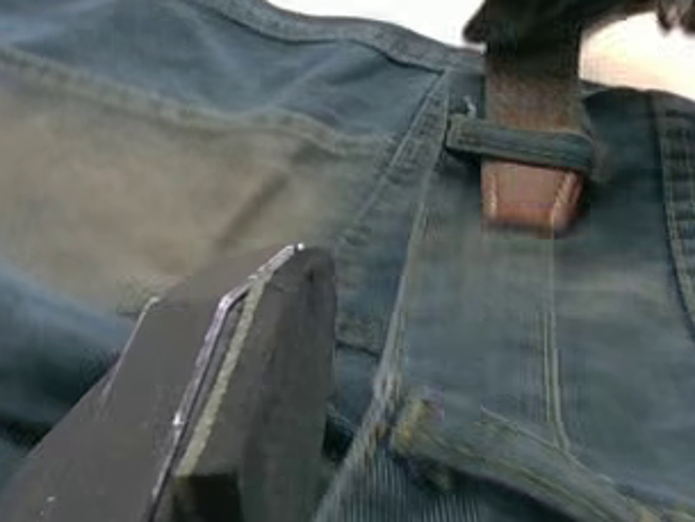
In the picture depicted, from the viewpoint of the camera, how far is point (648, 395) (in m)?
0.23

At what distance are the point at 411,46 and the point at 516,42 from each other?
0.07m

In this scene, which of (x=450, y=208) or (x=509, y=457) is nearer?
(x=509, y=457)

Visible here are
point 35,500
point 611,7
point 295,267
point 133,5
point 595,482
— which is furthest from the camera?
point 133,5

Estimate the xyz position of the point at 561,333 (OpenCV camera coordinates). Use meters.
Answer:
(0.060, 0.020, 0.247)

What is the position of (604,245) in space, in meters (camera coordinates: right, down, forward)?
(0.081, -0.005, 0.278)

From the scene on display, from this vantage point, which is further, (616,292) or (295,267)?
(616,292)

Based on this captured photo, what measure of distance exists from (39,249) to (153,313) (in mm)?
197

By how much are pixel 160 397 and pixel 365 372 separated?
0.542ft

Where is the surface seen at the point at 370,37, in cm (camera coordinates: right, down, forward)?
(0.9, -9.0, 36.5)

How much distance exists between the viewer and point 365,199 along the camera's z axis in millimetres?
290

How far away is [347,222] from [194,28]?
12.5 centimetres

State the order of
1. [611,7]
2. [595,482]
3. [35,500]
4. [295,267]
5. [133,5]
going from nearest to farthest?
[35,500] < [295,267] < [595,482] < [611,7] < [133,5]

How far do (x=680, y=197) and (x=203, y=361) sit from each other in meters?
0.25

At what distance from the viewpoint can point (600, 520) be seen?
0.643ft

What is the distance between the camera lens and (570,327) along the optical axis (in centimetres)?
24.9

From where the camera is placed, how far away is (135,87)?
1.072 feet

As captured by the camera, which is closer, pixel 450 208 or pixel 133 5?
pixel 450 208

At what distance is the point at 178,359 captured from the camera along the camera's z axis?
70mm

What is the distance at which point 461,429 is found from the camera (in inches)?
8.43

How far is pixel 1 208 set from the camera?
0.28 m

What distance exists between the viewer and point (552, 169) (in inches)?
11.16
